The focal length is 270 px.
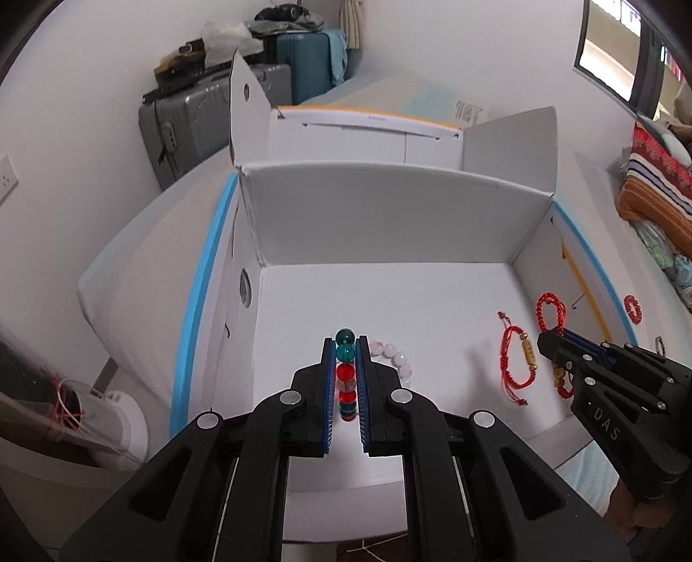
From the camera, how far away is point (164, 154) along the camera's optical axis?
51.8 cm

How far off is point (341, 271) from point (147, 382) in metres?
0.251

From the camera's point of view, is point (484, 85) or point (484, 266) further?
point (484, 85)

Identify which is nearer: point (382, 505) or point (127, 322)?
point (382, 505)

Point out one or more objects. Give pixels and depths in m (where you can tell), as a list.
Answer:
- multicoloured glass bead bracelet (346, 372)
- open white cardboard box (389, 225): 0.250 m

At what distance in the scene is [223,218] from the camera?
15.6 cm

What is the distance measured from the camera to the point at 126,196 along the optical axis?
0.552 meters

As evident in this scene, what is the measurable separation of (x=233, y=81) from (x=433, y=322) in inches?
11.48

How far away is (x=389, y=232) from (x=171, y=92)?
25.68 inches

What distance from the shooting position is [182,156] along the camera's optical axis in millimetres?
520

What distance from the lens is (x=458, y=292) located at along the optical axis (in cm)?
27.9

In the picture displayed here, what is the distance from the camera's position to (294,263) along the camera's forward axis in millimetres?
281

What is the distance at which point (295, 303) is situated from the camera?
25.6 cm

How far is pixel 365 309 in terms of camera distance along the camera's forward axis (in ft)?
0.846

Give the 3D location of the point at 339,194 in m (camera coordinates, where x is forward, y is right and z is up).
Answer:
(0.218, -0.004, 0.077)

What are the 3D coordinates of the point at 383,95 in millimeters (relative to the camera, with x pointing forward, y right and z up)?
(720, 131, 633)

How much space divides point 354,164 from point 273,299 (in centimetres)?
14.7
